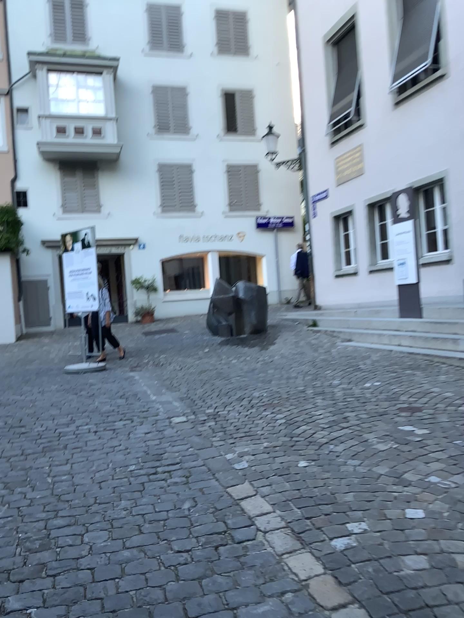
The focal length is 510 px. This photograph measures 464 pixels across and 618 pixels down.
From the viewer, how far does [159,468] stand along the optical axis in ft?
11.4

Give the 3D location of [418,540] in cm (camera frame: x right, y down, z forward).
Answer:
(86, 110, 236)

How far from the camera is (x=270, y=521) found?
8.68 feet

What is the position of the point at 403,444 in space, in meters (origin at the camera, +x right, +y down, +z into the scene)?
(1.19, 0.98, 3.54)

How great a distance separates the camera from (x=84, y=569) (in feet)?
7.54

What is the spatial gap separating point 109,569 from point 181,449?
1.57 m

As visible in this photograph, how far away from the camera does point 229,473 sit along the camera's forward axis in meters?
3.32

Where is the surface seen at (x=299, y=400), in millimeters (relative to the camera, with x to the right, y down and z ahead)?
(657, 943, 4910)

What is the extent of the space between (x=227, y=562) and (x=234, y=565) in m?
0.04

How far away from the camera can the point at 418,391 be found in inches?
189

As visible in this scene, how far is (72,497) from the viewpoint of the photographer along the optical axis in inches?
121

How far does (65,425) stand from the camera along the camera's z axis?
4645 mm

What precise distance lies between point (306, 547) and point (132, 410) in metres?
2.92

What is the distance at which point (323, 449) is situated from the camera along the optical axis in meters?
3.60

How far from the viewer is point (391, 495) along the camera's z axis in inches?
111
